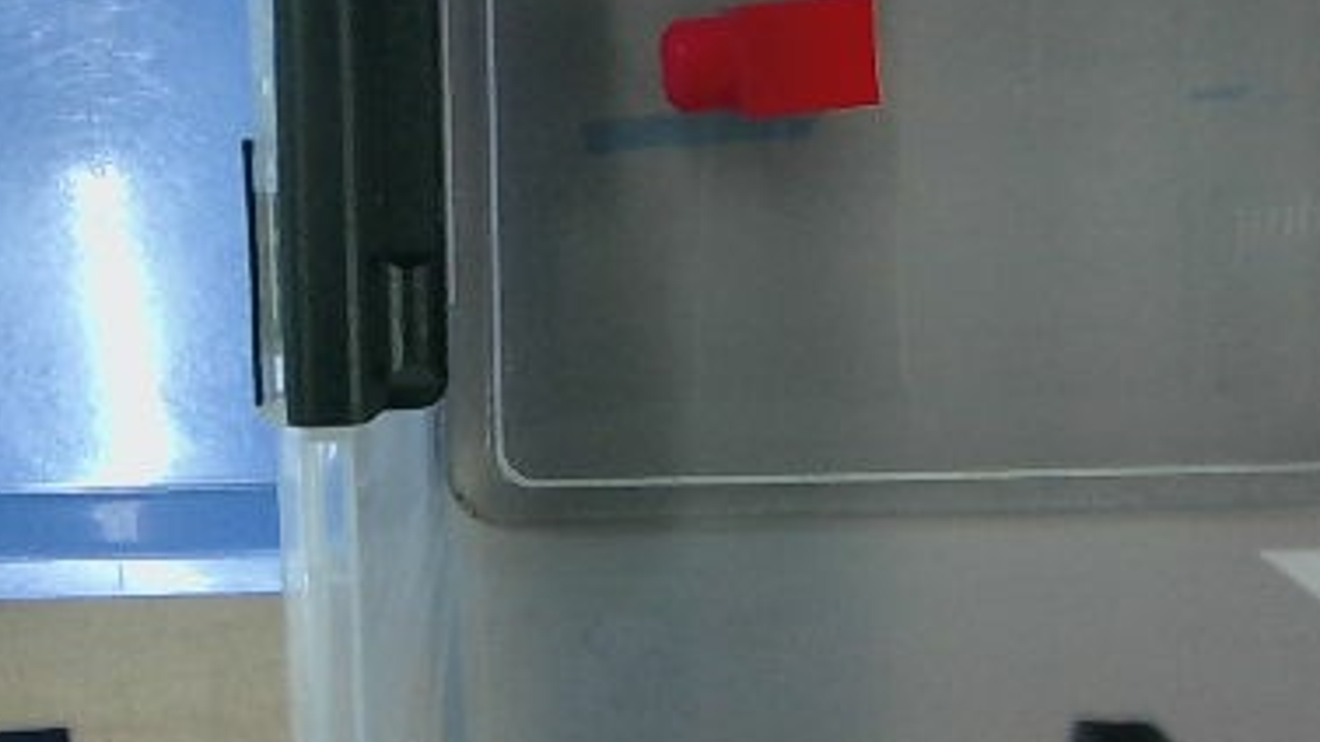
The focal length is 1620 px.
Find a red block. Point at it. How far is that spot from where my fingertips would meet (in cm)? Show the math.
Where the fingertips would meet: pixel (582, 738), depth: about 16.0 cm
Red block: pixel (772, 61), depth: about 44.2 cm
Ahead = object depth - fingertip depth = 44.2 - 16.0 = 28.2 cm
Right of the fingertips: about 7.3 cm
Down from the fingertips: about -8.2 cm
Distance = sqrt(ahead^2 + right^2 + down^2) = sqrt(28.2^2 + 7.3^2 + (-8.2)^2) = 30.3 cm
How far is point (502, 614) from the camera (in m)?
0.451
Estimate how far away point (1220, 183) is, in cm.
48.5
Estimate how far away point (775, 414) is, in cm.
49.2
